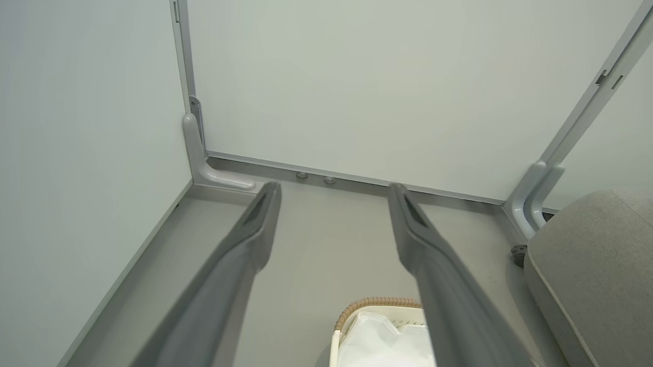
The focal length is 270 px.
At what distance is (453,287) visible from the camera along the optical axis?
0.072 m

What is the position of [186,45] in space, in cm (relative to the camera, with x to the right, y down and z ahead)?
(-33.0, -32.6, 63.3)

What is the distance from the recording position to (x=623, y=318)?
0.403 meters

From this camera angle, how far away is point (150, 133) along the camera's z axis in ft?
1.634

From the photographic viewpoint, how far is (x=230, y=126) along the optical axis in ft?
2.483

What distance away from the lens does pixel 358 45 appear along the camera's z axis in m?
0.628

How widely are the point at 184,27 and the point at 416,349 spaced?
0.831m

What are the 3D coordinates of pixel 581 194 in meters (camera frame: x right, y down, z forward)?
(0.832, 0.034, 0.832)

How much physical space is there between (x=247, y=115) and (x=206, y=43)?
18.8 centimetres

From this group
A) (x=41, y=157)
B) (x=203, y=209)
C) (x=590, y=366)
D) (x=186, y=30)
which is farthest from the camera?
(x=203, y=209)

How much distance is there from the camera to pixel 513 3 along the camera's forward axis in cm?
56.2

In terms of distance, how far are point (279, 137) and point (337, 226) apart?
0.301 metres

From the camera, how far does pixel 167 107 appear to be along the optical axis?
54.0cm

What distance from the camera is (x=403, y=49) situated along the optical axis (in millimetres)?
626

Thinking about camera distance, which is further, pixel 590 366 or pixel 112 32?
pixel 590 366

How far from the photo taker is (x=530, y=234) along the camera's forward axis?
76.3 centimetres

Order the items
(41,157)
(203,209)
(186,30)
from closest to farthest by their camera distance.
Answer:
(41,157), (186,30), (203,209)

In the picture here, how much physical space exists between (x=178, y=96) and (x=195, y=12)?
7.83 inches

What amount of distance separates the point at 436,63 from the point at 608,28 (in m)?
0.391

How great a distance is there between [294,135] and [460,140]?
1.524 feet

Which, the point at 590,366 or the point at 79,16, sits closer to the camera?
the point at 79,16

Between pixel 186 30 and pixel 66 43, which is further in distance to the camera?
pixel 186 30

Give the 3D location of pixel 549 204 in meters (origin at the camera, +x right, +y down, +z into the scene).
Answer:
(0.750, 0.068, 0.867)
